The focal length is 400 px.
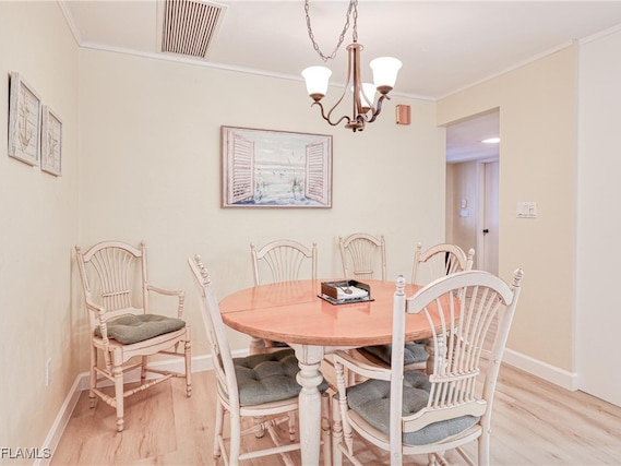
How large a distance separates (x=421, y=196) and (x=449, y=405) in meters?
2.68

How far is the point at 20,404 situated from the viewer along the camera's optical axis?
158 centimetres

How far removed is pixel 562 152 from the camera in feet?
8.71

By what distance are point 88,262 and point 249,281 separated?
1113mm

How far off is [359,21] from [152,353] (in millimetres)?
2292

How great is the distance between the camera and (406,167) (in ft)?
12.2

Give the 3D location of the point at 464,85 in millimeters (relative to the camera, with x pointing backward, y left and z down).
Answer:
(-3443, -1357, -1297)

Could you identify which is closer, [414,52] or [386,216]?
[414,52]

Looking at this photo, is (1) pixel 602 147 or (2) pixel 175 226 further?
(2) pixel 175 226

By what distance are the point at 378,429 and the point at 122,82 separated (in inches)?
107

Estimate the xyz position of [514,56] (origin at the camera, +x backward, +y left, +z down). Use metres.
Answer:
(-2.82, -1.48, -1.28)

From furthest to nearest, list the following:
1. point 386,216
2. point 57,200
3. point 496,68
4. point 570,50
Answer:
point 386,216
point 496,68
point 570,50
point 57,200

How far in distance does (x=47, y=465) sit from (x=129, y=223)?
4.89 feet

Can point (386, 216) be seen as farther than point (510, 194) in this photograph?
Yes

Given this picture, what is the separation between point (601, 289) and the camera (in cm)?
246

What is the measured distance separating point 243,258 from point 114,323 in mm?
1017

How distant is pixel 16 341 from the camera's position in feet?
5.10

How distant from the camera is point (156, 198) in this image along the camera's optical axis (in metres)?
2.89

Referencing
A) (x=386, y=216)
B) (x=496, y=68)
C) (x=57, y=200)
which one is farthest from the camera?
(x=386, y=216)

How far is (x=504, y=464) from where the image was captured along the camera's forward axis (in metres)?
1.84

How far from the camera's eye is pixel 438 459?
180cm

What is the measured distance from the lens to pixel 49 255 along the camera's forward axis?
6.69ft

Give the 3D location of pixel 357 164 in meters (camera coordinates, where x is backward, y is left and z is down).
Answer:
(-3.51, -0.42, -0.61)
